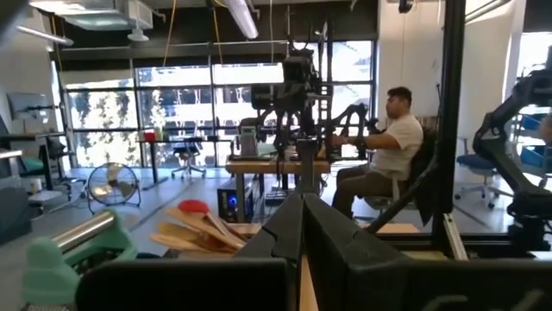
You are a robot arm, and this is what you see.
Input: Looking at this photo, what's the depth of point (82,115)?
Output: Point (82,115) sits about 4.67 meters away.
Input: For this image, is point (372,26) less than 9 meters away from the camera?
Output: Yes.
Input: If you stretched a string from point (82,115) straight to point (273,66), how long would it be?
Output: Somewhere around 3.32 meters.
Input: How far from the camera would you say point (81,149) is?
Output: That's 4.72 meters.
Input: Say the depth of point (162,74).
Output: 4.60 meters or so.
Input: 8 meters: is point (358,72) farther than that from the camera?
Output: No.
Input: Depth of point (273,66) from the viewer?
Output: The depth is 4.53 meters.
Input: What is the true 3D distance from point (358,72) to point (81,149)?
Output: It's about 4.81 meters.
